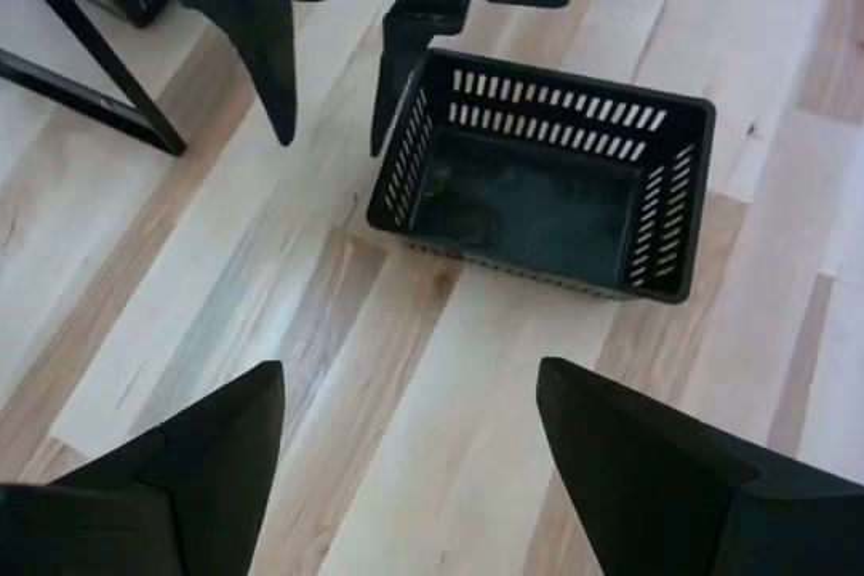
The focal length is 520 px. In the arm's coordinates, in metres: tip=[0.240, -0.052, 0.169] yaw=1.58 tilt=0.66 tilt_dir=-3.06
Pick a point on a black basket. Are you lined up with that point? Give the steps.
Black basket: at (540, 184)
Where the gripper would land if lowered straight down: (400, 431)
Gap right in the picture ≈ 0.089 m
Gap up in the picture ≈ 0.145 m
Picture right, in the arm's axes = (cos(yaw), sin(yaw)) = (cos(1.58), sin(1.58)) = (-0.009, 1.000)
Picture up, in the arm's axes = (-sin(yaw), cos(yaw)) = (-1.000, -0.009)
Move = gap right × picture right + gap up × picture up = 0.089 × (-0.009, 1.000) + 0.145 × (-1.000, -0.009) = (-0.146, 0.088) m
Target = tip + move = (0.240, -0.052) + (-0.146, 0.088) = (0.094, 0.036) m
Distance to move = √((-0.146)² + 0.088²) = 0.170 m
Lined up (within 0.02 m)? 0.170 ≥ 0.02, so no
